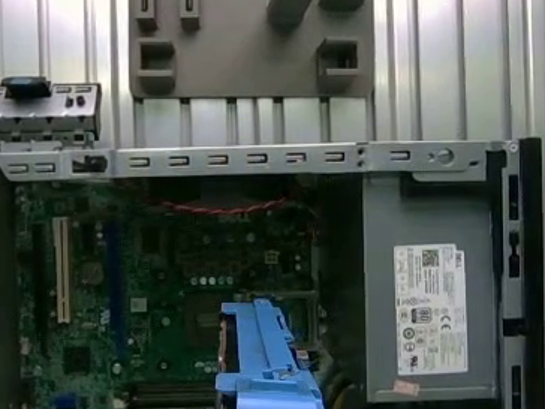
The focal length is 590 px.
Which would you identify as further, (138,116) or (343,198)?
(138,116)

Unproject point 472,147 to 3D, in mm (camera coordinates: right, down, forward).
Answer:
(114, -33, 349)

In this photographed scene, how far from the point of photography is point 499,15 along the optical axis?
52.9cm

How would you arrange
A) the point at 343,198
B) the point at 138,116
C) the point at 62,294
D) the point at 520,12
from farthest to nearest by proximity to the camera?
1. the point at 520,12
2. the point at 138,116
3. the point at 62,294
4. the point at 343,198

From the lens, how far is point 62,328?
47.3cm

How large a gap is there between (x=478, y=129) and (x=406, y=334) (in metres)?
0.24

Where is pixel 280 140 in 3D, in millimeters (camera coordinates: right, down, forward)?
(6, -55, 511)

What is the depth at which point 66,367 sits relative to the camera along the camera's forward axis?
0.47m

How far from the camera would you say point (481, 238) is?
1.190 feet

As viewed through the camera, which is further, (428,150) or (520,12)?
(520,12)

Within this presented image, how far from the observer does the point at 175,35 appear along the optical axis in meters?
0.49

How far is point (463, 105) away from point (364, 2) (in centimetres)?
12.3

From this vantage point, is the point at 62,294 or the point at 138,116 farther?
the point at 138,116

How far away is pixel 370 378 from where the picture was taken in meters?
0.36

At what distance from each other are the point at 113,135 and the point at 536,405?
0.37 meters

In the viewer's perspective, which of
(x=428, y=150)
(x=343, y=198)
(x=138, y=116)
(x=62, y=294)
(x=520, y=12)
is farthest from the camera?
(x=520, y=12)

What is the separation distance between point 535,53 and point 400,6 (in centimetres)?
12.5

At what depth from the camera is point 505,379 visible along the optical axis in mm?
356

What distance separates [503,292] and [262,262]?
0.642ft

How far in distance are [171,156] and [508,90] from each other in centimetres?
33.6

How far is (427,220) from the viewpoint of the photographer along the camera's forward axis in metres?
0.36

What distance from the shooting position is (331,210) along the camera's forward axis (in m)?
0.45

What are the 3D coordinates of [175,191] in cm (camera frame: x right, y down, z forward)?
(-7.7, -1.1, 46.8)
